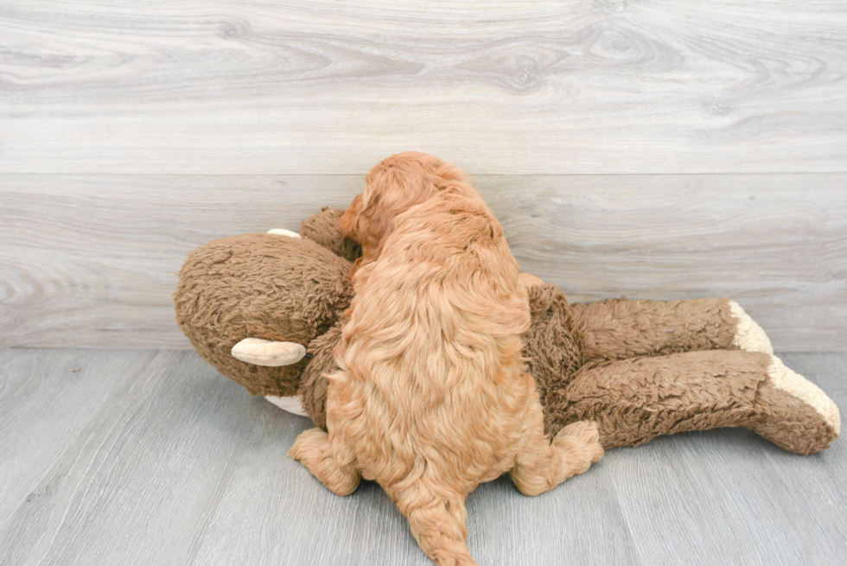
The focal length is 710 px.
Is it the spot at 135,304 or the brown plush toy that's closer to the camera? The brown plush toy is the nearer one.
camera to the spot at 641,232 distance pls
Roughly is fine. That's 753 millimetres.
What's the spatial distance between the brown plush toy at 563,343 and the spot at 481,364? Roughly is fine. Roughly 128 millimetres.
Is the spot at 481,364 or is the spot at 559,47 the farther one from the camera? The spot at 559,47 sits farther back.
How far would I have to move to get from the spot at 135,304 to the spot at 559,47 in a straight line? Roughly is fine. That's roughly 540 millimetres.
